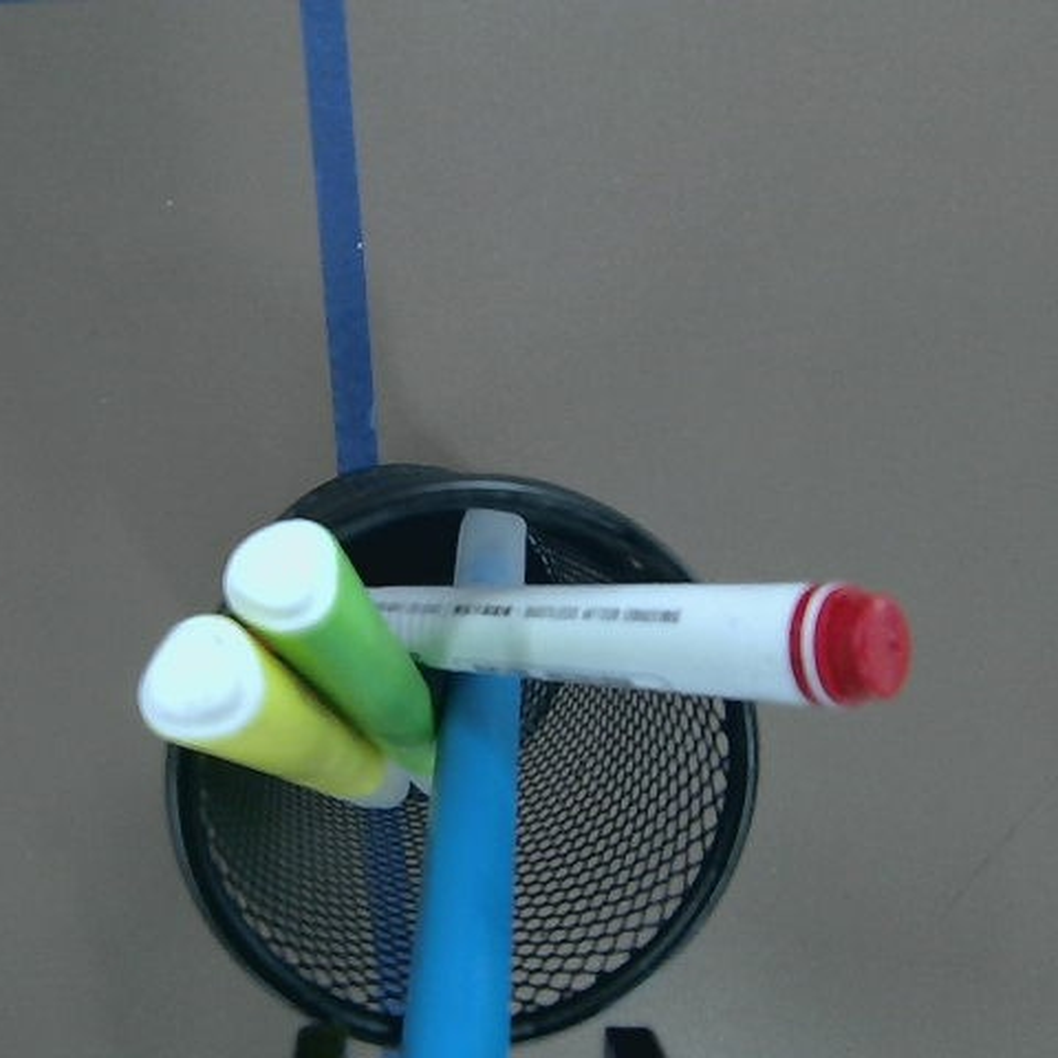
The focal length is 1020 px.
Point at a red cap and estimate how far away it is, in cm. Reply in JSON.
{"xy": [860, 627], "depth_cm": 11.9}
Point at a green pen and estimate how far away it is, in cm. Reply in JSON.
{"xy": [292, 585], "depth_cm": 12.7}
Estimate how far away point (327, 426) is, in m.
0.241
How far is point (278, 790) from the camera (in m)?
0.209
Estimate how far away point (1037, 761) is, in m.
0.268
